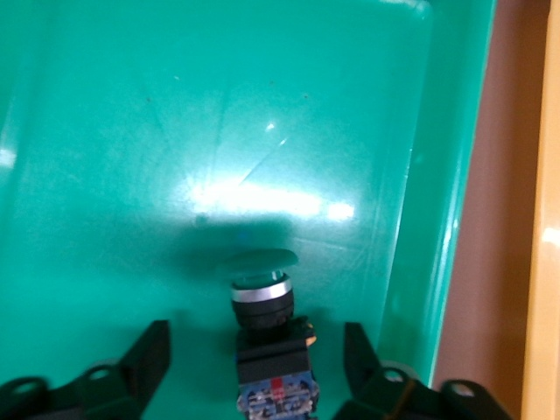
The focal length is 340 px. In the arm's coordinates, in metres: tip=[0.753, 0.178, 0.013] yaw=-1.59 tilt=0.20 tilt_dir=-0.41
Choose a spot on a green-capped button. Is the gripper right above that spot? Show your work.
Green-capped button: at (262, 302)
Where the gripper would land: (259, 334)
Offset right in the image ≈ 0.001 m
Offset up in the image ≈ 0.019 m
Image right, in the arm's axes = (cos(yaw), sin(yaw)) = (cos(-1.59), sin(-1.59)) = (-0.019, -1.000)
Image up, in the arm's axes = (-sin(yaw), cos(yaw)) = (1.000, -0.019)
Move = offset right × image right + offset up × image up = 0.001 × (-0.019, -1.000) + 0.019 × (1.000, -0.019) = (0.019, -0.001) m
Target = tip + move = (0.753, 0.178) + (0.019, -0.001) = (0.772, 0.177) m
Distance to move = √(0.019² + (-0.001)²) = 0.019 m
Lined up (within 0.02 m)? 0.019 < 0.02, so yes
